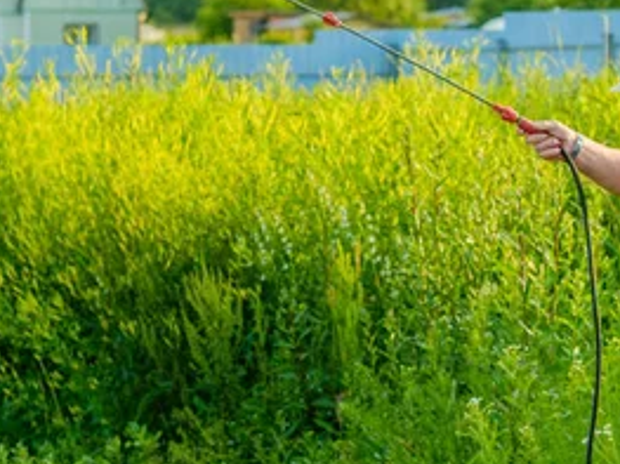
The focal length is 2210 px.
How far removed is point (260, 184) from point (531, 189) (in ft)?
3.79

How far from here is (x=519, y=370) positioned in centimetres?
717

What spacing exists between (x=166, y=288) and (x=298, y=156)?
2.77 ft

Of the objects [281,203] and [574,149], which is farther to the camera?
[281,203]

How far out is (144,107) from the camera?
34.7ft

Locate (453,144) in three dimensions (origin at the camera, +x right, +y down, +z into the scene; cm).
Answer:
(57, -35, 875)

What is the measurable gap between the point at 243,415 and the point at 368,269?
74cm

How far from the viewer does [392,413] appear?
24.5 ft

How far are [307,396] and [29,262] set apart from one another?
5.42 feet

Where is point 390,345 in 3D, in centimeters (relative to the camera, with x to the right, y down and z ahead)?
(29, 41, 801)

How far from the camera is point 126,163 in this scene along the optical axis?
911cm

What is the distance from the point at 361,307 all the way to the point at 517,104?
2662 millimetres

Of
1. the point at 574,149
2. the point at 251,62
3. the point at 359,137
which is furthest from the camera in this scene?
the point at 251,62

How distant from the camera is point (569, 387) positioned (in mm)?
7045

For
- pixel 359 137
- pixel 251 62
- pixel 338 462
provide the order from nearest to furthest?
pixel 338 462 < pixel 359 137 < pixel 251 62

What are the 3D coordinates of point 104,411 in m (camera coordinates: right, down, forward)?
(-0.81, 0.71, 8.87)

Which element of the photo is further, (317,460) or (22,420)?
(22,420)

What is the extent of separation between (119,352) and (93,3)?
2647 inches

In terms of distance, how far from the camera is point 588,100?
33.0 ft

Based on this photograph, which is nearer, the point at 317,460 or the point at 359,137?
the point at 317,460

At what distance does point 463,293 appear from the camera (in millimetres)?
8238

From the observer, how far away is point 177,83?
11.3 metres

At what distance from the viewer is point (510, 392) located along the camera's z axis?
7.31 m
